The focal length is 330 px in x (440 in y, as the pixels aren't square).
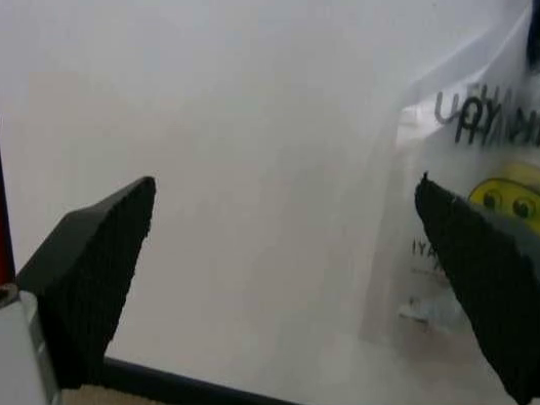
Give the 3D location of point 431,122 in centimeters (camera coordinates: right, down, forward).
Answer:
(19.8, -7.3, 41.1)

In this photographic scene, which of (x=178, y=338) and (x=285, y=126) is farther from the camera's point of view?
(x=178, y=338)

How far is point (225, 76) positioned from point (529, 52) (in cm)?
37.7

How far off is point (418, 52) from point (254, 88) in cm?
21.9

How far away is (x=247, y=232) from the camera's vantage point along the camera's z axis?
0.522m

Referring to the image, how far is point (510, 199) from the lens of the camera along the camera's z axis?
0.445m

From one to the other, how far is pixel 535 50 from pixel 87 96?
604 mm

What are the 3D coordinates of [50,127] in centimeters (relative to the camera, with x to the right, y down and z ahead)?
(-35.3, -9.0, 51.8)

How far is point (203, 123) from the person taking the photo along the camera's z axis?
489 mm

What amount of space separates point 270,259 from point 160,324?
220 mm

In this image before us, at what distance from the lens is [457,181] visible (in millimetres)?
429

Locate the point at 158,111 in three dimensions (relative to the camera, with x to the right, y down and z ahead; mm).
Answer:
(-167, -103, 492)

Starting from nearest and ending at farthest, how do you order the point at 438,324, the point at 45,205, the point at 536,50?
the point at 536,50 → the point at 438,324 → the point at 45,205

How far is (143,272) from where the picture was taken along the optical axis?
56.0cm

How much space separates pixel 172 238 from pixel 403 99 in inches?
14.91

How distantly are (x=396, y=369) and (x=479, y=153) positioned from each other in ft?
0.930

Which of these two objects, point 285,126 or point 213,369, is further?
point 213,369

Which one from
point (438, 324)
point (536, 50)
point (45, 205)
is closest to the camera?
point (536, 50)

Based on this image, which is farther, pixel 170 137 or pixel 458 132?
pixel 170 137

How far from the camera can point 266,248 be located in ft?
1.726

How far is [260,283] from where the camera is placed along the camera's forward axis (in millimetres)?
541

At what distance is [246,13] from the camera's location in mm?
447

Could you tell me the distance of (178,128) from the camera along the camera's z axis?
49.5 centimetres
